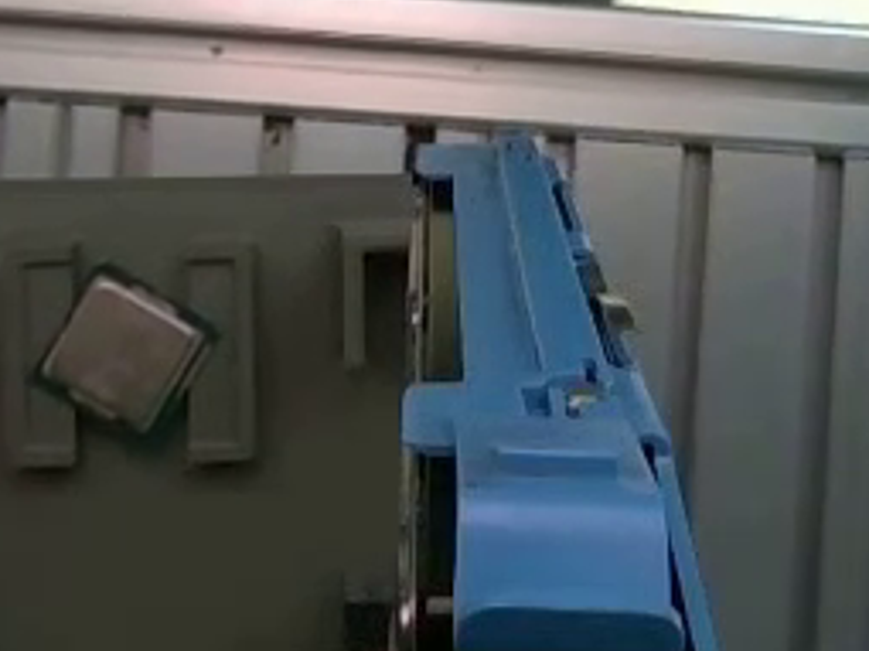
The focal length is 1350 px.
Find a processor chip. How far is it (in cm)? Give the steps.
Pixel: (124, 356)
Opposite edges: (91, 410), (159, 295)
Size in the image = sqrt((159 - 91)^2 + (410 - 295)^2) = 134 px
Physical size ≈ 3.5 cm
Distance = focal length * physical size / size in the image = 1350 * 3.5 / 134 = 35.3 cm
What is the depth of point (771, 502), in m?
0.387
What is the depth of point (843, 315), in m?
0.390
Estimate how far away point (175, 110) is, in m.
0.377
